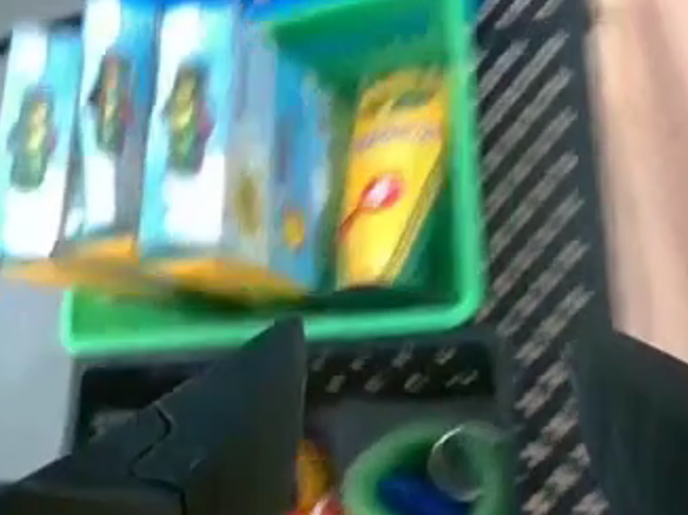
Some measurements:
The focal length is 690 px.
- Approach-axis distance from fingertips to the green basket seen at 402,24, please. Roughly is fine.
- 14 cm
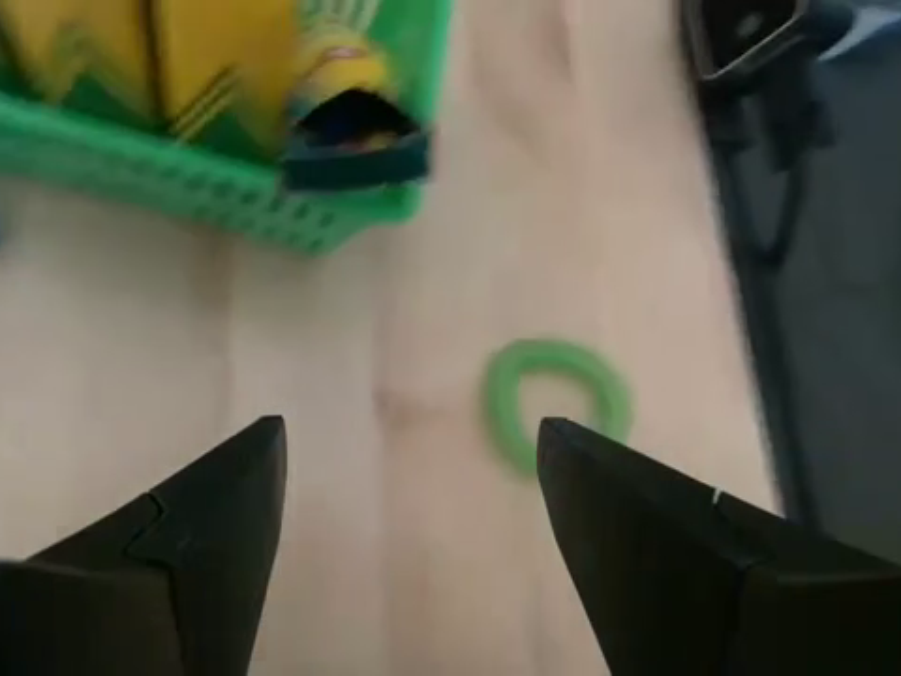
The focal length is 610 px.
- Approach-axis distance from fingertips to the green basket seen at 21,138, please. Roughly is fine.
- 7 cm
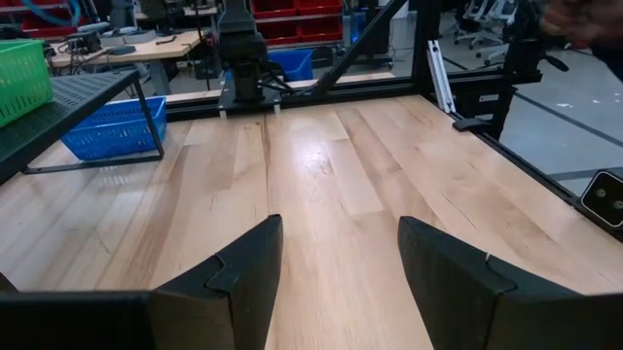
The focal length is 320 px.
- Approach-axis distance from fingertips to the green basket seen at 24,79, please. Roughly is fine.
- 21 cm
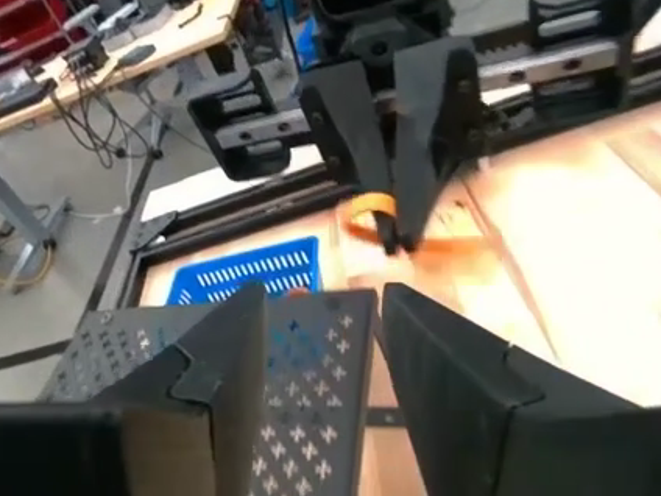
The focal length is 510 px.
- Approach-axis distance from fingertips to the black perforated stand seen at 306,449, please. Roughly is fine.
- 8 cm
